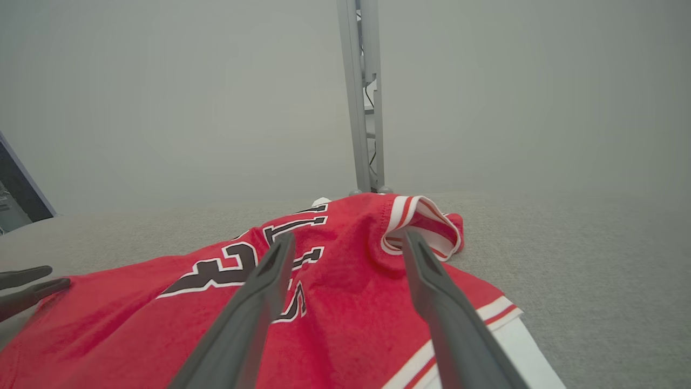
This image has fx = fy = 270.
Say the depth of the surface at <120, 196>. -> 74.6 centimetres
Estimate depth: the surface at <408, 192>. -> 66.6 centimetres
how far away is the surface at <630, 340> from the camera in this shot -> 15.4 centimetres
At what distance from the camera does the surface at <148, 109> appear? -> 61.3 centimetres
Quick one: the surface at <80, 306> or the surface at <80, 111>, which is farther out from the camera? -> The surface at <80, 111>
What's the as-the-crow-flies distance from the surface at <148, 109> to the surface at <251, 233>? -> 60.0 centimetres
